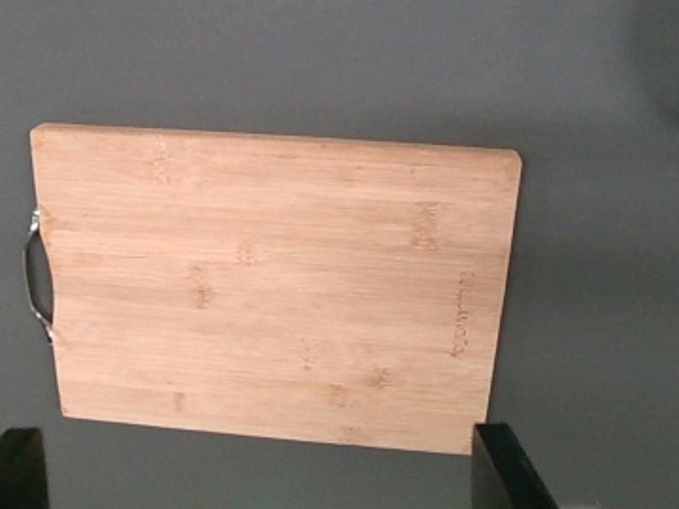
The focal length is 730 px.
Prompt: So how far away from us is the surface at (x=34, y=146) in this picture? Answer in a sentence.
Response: Along the camera's viewing axis, the surface at (x=34, y=146) is 49.2 cm out.

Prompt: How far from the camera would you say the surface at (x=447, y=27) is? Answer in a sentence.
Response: From the viewpoint of this photo, the surface at (x=447, y=27) is 45.3 cm away.

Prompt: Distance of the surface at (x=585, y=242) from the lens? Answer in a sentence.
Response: The distance from the camera to the surface at (x=585, y=242) comes out to 50.7 cm.

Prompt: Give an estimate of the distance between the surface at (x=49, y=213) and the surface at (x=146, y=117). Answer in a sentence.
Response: The actual distance between the surface at (x=49, y=213) and the surface at (x=146, y=117) is close to 10.1 cm.

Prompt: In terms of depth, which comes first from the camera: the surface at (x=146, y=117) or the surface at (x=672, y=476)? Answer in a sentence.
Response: In the comparison between the surface at (x=146, y=117) and the surface at (x=672, y=476), the closer to the camera is the surface at (x=146, y=117).

